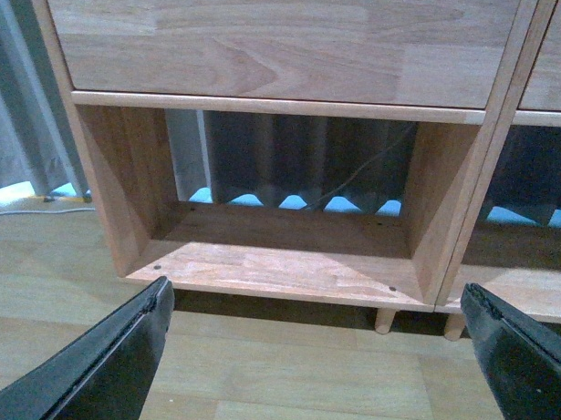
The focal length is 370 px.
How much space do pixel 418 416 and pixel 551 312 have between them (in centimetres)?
28.4

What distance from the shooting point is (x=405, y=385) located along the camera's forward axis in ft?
2.072

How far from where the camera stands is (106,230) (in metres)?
0.643

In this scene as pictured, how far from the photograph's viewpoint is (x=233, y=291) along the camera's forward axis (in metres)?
0.680

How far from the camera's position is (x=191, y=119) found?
0.889 m

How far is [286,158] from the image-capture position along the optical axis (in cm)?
91.4

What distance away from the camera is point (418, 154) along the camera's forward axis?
72.1cm

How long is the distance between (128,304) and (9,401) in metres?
0.029

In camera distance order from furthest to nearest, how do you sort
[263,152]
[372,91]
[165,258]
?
1. [263,152]
2. [165,258]
3. [372,91]

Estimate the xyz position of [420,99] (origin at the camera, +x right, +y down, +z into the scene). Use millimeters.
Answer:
(174, -138, 453)

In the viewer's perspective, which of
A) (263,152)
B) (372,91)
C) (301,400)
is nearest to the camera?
(372,91)

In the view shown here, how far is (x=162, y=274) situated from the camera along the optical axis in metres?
0.693

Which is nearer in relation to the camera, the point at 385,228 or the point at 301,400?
the point at 301,400

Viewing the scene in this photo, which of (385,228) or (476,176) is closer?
(476,176)

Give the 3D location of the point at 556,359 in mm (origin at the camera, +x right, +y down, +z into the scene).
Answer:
(54, 29, 70)

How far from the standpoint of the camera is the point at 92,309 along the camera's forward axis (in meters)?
0.759

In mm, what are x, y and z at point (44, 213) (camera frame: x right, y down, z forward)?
(-681, 11, 1047)

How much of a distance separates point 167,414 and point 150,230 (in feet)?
1.200

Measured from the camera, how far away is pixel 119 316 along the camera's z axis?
0.266 ft

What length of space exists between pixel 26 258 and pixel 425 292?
92.3 cm

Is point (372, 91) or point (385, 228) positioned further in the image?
point (385, 228)

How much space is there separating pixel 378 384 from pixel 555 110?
1.638 feet

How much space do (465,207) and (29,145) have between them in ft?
3.521
